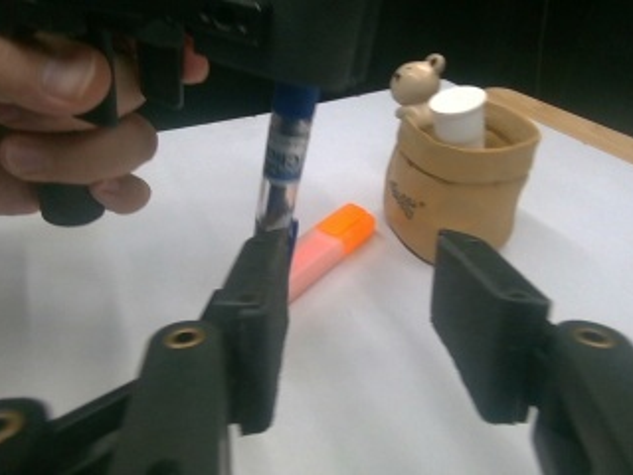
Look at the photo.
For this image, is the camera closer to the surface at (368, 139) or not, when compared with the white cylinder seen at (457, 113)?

no

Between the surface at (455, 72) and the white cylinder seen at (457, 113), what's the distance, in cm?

123.8cm

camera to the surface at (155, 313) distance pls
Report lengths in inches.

9.0in

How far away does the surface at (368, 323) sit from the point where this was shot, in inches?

8.8in

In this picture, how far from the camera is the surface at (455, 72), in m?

1.301m

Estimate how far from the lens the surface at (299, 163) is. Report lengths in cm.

12.5cm

